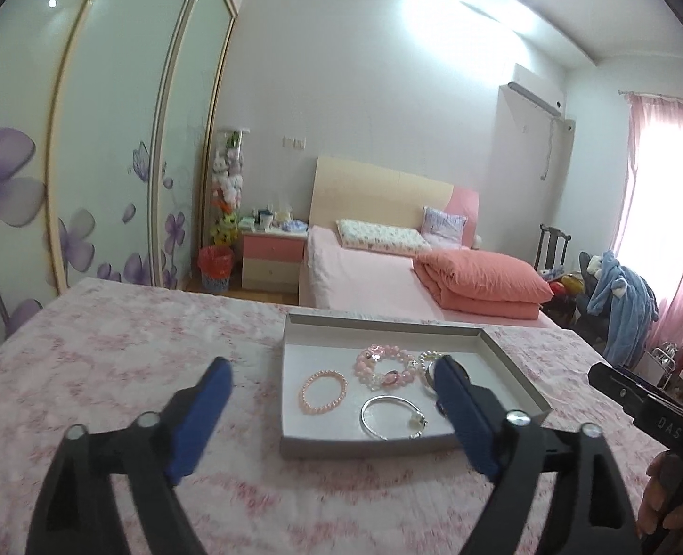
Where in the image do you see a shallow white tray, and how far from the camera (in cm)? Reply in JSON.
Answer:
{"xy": [382, 326], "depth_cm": 41.5}

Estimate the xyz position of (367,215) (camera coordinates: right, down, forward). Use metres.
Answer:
(0.209, -0.494, 2.269)

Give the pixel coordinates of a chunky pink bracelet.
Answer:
(382, 367)

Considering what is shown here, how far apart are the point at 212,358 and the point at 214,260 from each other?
5.574 ft

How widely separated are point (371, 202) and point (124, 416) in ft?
7.26

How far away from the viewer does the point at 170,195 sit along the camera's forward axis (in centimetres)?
145.6

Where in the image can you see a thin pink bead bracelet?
[323,393]

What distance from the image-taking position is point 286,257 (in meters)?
2.01

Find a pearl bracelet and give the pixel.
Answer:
[427,357]

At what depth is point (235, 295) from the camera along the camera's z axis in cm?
194.5

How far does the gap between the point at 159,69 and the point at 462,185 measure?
2.44m

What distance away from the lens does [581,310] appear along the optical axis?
159.9 centimetres

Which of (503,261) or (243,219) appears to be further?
(243,219)

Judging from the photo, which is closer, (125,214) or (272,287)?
(125,214)

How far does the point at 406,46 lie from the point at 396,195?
4.472 feet

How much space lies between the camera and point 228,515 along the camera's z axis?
5.90 inches

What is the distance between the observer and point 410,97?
6.630ft

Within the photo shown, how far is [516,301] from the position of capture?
4.267 feet

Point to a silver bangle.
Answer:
(392, 416)

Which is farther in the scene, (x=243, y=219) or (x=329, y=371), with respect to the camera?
(x=243, y=219)

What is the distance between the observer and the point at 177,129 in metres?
1.34

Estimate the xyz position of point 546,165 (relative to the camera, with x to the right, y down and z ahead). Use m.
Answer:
(2.228, -1.230, 2.384)

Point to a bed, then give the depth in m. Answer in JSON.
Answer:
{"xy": [382, 284], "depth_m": 1.456}
